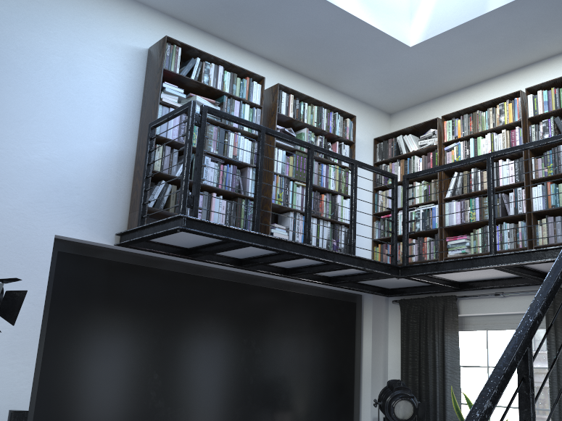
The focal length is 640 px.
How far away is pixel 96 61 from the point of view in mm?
5072

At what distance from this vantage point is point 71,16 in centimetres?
500

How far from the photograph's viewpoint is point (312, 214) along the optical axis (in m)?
5.92

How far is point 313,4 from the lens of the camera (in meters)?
5.33

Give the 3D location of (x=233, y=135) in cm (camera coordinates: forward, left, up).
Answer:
(550, 41, 65)

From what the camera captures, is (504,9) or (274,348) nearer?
(504,9)

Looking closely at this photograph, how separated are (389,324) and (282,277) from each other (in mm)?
1516

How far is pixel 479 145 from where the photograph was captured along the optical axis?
238 inches

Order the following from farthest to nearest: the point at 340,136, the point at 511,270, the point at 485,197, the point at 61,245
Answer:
the point at 340,136
the point at 485,197
the point at 511,270
the point at 61,245

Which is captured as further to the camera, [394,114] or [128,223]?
[394,114]

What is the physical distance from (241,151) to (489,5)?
2.38 meters

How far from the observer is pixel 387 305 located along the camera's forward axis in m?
6.82

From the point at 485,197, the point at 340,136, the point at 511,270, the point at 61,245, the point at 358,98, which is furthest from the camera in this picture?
the point at 358,98

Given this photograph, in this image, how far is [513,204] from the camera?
5645 mm

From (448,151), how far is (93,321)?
3708 mm

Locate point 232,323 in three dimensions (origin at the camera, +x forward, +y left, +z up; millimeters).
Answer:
(5643, 427, -993)

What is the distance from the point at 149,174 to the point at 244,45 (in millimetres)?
1919

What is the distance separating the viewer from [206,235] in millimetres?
4369

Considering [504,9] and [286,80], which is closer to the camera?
[504,9]

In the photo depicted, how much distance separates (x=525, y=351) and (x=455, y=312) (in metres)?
4.61

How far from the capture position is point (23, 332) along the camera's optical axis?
4.37 metres

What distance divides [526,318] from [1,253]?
3.69 meters

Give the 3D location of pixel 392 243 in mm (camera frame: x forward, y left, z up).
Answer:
(5636, -976, -285)
